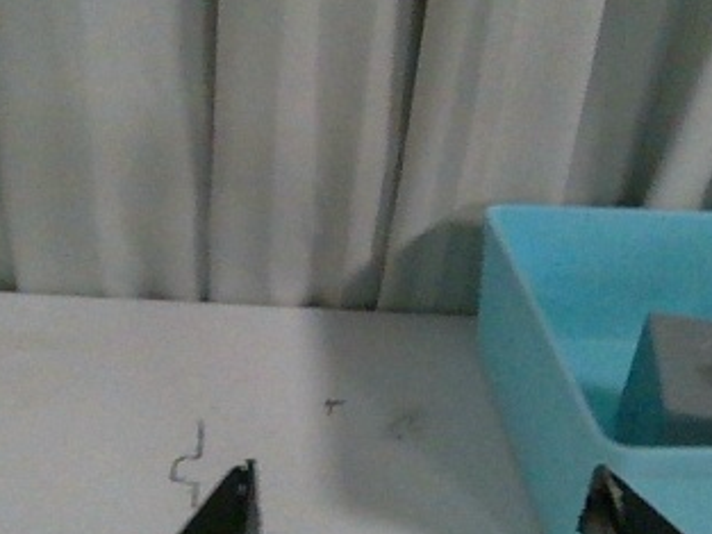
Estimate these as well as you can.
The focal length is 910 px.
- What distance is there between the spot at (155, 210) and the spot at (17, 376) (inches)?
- 5.4 inches
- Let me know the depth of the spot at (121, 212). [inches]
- 23.3 inches
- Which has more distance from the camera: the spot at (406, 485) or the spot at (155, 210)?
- the spot at (155, 210)
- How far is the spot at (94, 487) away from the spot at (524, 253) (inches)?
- 12.1 inches
